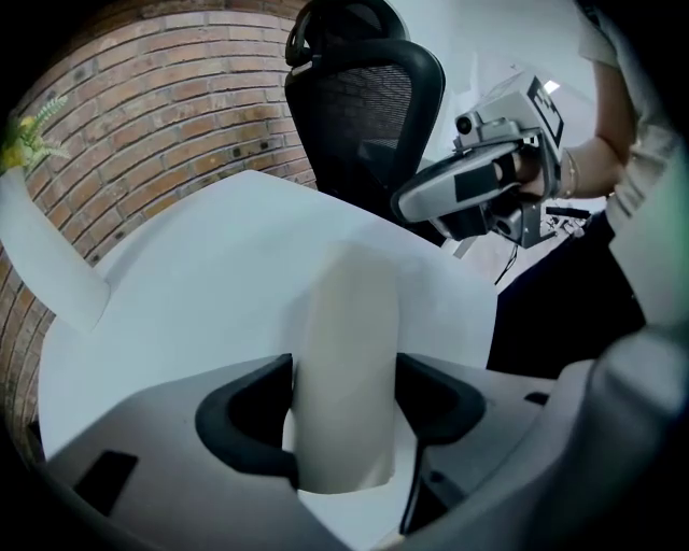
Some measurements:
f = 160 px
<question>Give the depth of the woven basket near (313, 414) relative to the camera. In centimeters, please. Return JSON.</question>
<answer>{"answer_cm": null}</answer>
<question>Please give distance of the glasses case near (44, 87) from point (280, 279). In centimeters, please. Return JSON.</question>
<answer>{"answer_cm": null}</answer>
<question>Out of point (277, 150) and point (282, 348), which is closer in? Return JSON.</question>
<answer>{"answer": "point (282, 348)"}</answer>
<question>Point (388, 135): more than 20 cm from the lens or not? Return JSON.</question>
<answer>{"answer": true}</answer>
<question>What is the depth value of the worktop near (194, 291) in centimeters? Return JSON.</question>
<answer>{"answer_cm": 13.1}</answer>
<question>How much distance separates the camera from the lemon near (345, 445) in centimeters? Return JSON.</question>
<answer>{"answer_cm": null}</answer>
